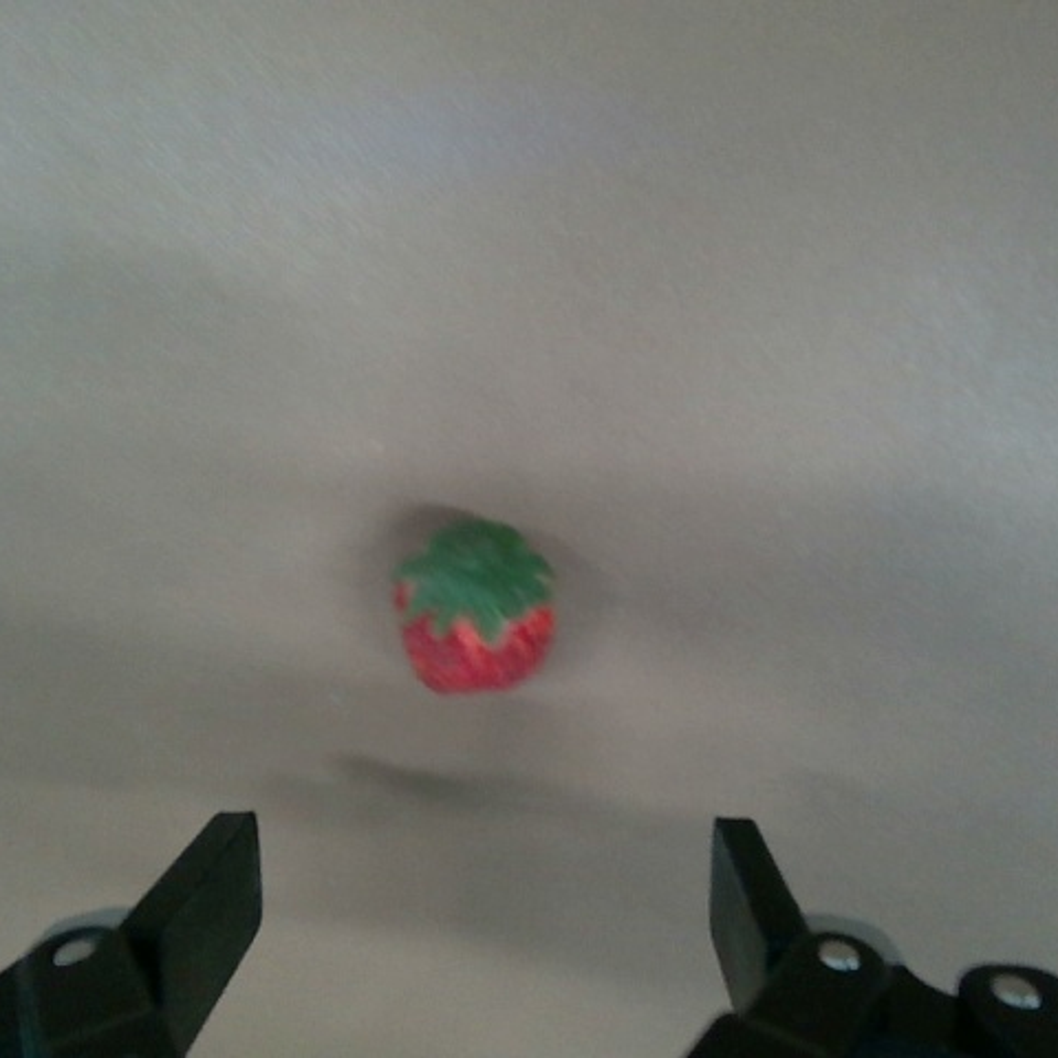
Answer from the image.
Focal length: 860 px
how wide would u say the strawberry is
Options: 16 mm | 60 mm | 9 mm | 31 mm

31 mm

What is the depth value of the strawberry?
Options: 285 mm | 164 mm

164 mm

